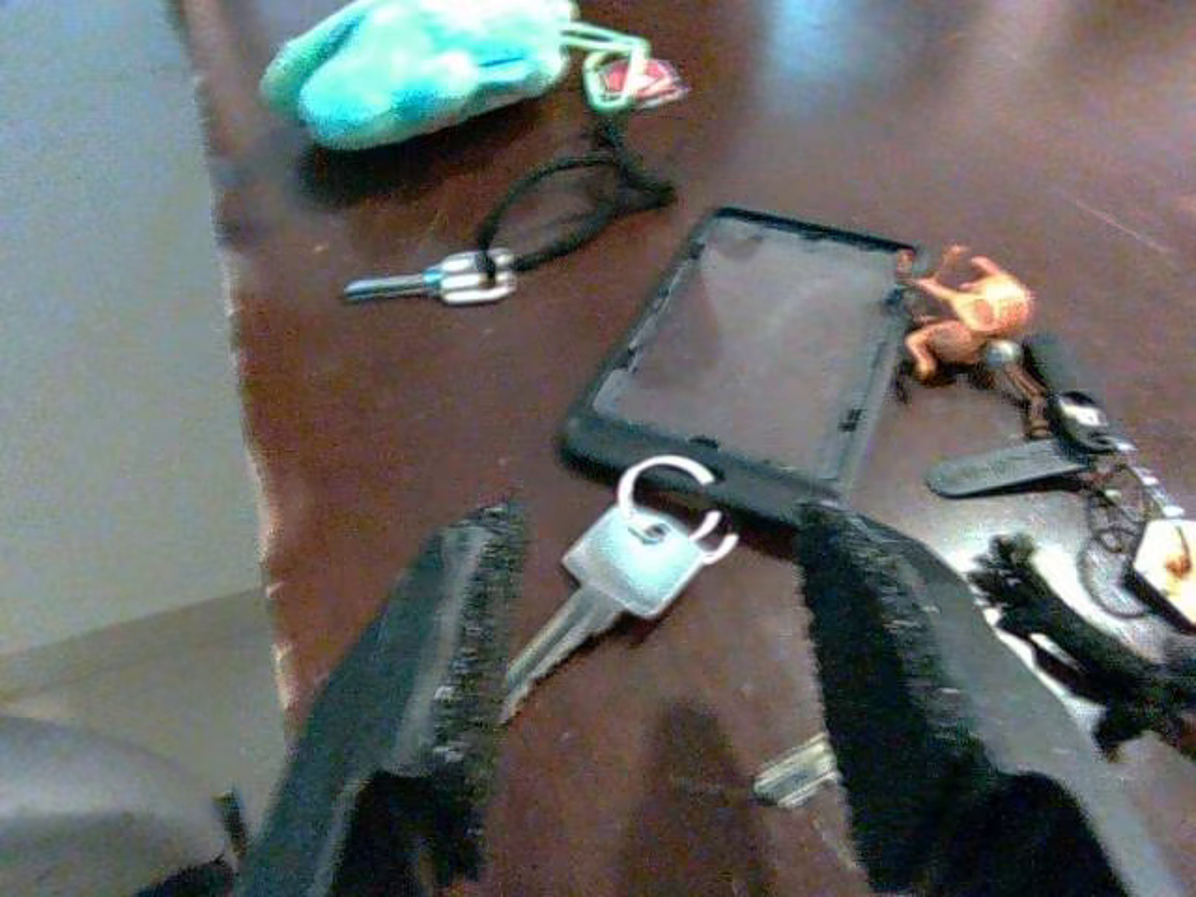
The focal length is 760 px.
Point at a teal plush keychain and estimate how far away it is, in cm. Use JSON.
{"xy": [393, 70], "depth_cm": 22.7}
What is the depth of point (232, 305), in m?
0.217
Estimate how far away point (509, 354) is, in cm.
19.9
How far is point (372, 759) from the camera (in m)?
0.066
